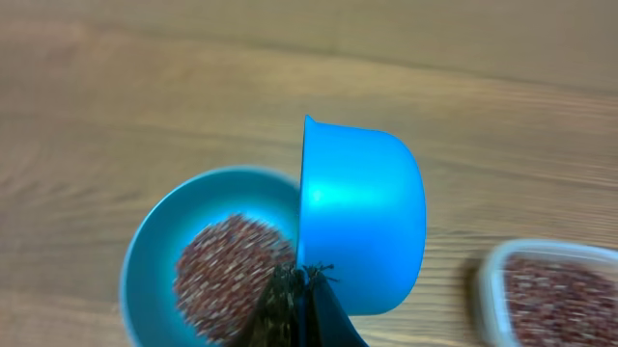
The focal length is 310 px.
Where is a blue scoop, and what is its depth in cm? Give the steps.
Location: (363, 215)
Endpoints: (300, 214), (425, 220)
Size in the image = √((425 − 300)² + (220 − 214)²) = 125 px
Real size ≈ 4.5 cm
Distance from the camera = focal length × real size / size in the image = 310 × 4.5 / 125 = 11.2 cm
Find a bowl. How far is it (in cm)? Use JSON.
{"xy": [252, 191], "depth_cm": 29.6}
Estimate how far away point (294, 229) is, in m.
0.31
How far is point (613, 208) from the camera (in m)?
0.40
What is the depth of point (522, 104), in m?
0.46
